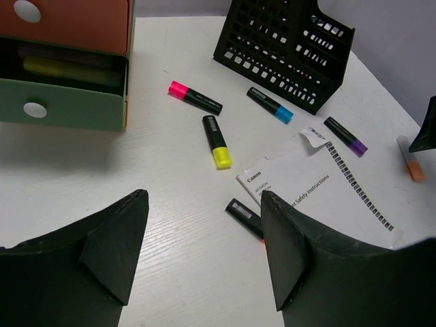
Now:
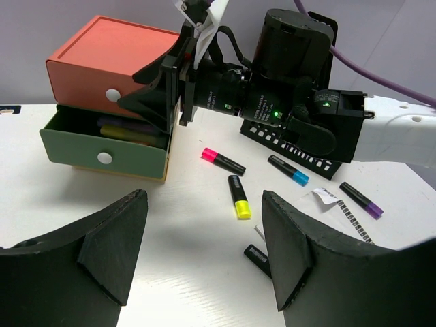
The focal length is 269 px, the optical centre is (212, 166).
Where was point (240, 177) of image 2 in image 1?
[217, 117]
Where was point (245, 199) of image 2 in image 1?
[224, 145]
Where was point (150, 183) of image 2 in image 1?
[107, 133]
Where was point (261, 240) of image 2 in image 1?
[244, 192]
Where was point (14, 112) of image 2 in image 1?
out of view
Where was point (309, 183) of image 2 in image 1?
[293, 120]
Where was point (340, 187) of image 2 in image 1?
[325, 122]
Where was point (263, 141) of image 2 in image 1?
[241, 69]
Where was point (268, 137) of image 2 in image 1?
[247, 65]
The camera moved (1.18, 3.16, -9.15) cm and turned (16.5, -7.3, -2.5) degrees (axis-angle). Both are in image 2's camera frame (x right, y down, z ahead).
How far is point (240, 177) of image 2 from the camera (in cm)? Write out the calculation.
Match in image 1: (217, 117)
Lens distortion: small
With the camera's turn undone = (217, 117) rotated by (-16.5, 7.3, 2.5) degrees = (252, 196)
Parallax in y = 196 − 177 = 19 px
Pixels from centre = 196 − 166 = 30 px
Depth = (focal length × move down − pixels from centre × move ahead) ÷ parallax = (269 × 3.16 − 30 × (-9.15)) ÷ 19 = (850.04 − (-274.5)) ÷ 19 = 1124.54 ÷ 19 = 59.2 cm
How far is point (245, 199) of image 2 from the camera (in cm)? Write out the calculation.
Match in image 1: (224, 145)
Lens distortion: small
With the camera's turn undone = (224, 145) rotated by (-16.5, 7.3, 2.5) degrees = (259, 225)
Parallax in y = 225 − 199 = 26 px
Pixels from centre = 225 − 166 = 59 px
Depth = (focal length × move down − pixels from centre × move ahead) ÷ parallax = (269 × 3.16 − 59 × (-9.15)) ÷ 26 = (850.04 − (-539.85)) ÷ 26 = 1389.89 ÷ 26 = 53.5 cm
